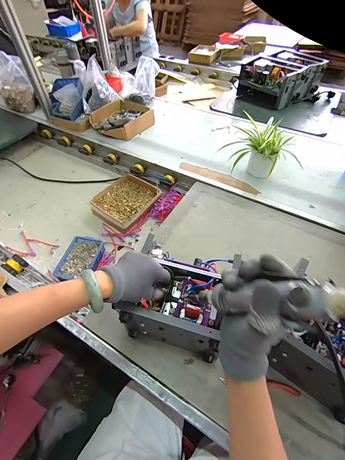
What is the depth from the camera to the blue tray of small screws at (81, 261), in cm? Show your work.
Edge pixels: (89, 237), (62, 281)
Physical span parallel to the image plane ≈ 16.2 cm
Span in the image = √((89 − 62)² + (281 − 237)²) = 52 px
Focal length ≈ 220 px
Depth = focal length × physical span / span in the image = 220 × 16.2 / 52 = 68.5 cm
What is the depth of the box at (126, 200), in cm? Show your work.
Edge pixels: (144, 180), (104, 222)
Physical span parallel to the image plane ≈ 22.3 cm
Span in the image = √((144 − 104)² + (222 − 180)²) = 58 px
Depth = focal length × physical span / span in the image = 220 × 22.3 / 58 = 84.6 cm
